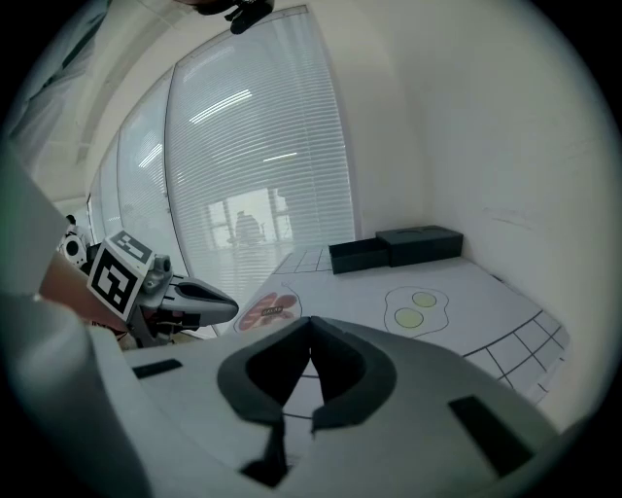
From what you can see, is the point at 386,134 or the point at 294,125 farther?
the point at 294,125

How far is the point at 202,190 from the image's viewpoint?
646 millimetres

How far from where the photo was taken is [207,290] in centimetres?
19.8

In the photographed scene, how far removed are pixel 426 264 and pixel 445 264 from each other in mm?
54

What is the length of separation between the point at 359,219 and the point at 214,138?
809 millimetres

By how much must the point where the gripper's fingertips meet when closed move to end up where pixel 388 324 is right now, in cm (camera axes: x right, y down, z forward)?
(12.8, 6.8, 9.4)

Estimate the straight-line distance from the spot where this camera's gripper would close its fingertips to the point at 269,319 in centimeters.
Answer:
19.3

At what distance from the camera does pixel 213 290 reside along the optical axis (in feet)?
0.67

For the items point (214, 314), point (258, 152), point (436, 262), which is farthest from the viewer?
point (258, 152)

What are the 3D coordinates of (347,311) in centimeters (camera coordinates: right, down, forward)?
(6.5, 11.6, 25.0)

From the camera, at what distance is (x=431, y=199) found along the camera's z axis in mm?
434

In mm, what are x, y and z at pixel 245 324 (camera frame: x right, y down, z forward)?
(-130, 151, 255)

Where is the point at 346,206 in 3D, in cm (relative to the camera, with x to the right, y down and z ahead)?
(14.5, -17.0, 59.1)

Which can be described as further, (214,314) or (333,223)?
(333,223)

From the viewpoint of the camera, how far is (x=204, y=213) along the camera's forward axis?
68.3cm

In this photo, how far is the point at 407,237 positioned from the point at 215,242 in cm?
87.4

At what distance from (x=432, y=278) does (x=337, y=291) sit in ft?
0.72

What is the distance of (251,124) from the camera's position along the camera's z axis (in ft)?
1.73

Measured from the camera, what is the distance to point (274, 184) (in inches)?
23.83

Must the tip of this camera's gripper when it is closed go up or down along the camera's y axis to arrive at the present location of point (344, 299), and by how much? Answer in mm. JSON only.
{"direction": "down", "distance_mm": 52}

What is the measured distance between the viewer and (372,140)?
0.47m

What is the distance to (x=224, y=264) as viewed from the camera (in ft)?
2.48

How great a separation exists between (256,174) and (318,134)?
1.050 ft

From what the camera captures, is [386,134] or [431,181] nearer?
[431,181]

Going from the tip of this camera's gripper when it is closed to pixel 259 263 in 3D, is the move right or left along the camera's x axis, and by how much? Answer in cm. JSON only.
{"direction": "left", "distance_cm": 25.5}

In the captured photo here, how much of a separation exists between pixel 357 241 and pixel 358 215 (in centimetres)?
14.3

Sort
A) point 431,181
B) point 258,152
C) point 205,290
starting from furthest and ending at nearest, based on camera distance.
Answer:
point 258,152 > point 431,181 > point 205,290
